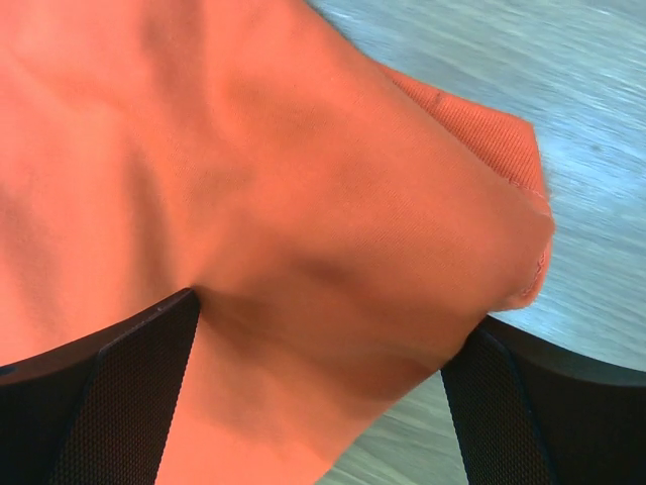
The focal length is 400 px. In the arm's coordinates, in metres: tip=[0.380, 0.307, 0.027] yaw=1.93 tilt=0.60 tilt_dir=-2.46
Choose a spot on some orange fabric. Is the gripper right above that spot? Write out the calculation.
Orange fabric: pixel (348, 211)
Spot straight below the gripper: (309, 297)
Offset right in the image ≈ 0.018 m
Offset up in the image ≈ 0.036 m
Image right, in the arm's axes = (cos(yaw), sin(yaw)) = (cos(1.93), sin(1.93)) = (-0.352, 0.936)
Image up, in the arm's axes = (-sin(yaw), cos(yaw)) = (-0.936, -0.352)
Move = offset right × image right + offset up × image up = 0.018 × (-0.352, 0.936) + 0.036 × (-0.936, -0.352) = (-0.040, 0.004) m
New position = tip + move = (0.380, 0.307) + (-0.040, 0.004) = (0.340, 0.311) m
Distance to move = √((-0.040)² + 0.004²) = 0.040 m
Lined up (within 0.02 m)? 0.040 ≥ 0.02, so no
